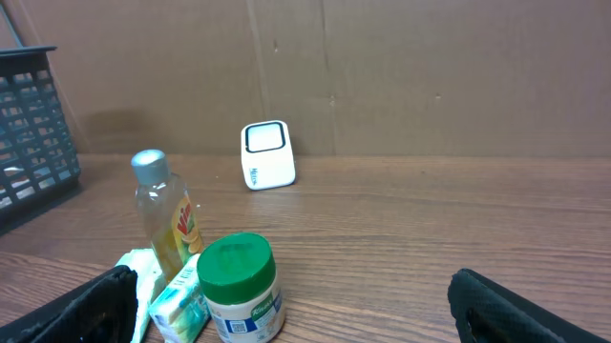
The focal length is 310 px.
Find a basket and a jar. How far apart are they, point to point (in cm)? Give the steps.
Basket: pixel (39, 163), depth: about 55.3 cm
Jar: pixel (236, 263), depth: about 26.3 cm
Difference in the image plane: about 42.8 cm
Depth difference = 55.3 - 26.3 = 29.0 cm
Distance = sqrt(difference in the image plane^2 + depth difference^2) = sqrt(42.8^2 + 29.0^2) = 51.7 cm
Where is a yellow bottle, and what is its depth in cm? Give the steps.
Position in the image: (164, 206)
Edges: (147, 150), (183, 265)
Size in pixels = sqrt((183 - 147)^2 + (265 - 150)^2) = 121 px
Actual size: about 12.4 cm
Depth = focal length * actual size / size in pixels = 310 * 12.4 / 121 = 31.8 cm
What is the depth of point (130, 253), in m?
0.381
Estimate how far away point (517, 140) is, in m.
0.536
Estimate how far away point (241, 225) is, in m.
0.463
